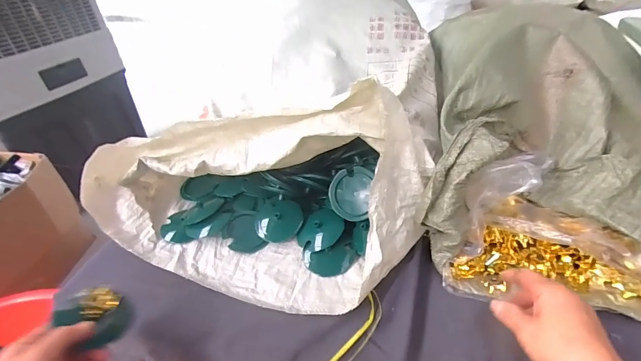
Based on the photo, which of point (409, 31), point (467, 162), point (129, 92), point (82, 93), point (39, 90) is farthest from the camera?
point (129, 92)

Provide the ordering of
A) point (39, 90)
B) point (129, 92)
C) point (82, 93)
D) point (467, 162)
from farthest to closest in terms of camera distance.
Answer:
point (129, 92) → point (82, 93) → point (39, 90) → point (467, 162)

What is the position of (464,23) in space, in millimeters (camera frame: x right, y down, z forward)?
(314, -342, 725)

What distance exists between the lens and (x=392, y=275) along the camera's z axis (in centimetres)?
44.0

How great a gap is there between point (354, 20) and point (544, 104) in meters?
0.427

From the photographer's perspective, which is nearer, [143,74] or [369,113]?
[369,113]

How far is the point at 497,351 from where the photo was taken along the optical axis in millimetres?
365

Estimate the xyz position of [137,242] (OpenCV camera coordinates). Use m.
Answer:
(-0.286, 0.097, 0.518)

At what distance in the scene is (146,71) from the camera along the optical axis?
1575mm

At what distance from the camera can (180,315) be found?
42.7cm

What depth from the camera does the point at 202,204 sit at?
560 mm

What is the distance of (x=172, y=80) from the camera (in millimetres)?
1690

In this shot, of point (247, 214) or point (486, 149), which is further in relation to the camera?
point (247, 214)

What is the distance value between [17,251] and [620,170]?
1382 millimetres

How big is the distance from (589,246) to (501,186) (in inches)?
4.31

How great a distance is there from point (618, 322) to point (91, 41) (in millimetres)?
1720

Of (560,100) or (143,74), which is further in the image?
(143,74)

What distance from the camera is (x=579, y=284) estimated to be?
1.321ft

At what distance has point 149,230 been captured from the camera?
542 mm

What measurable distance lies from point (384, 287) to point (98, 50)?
4.954 feet

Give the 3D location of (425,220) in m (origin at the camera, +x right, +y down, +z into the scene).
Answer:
(0.133, 0.050, 0.421)

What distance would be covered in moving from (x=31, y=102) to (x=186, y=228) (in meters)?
1.077

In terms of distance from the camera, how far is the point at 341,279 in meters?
0.457
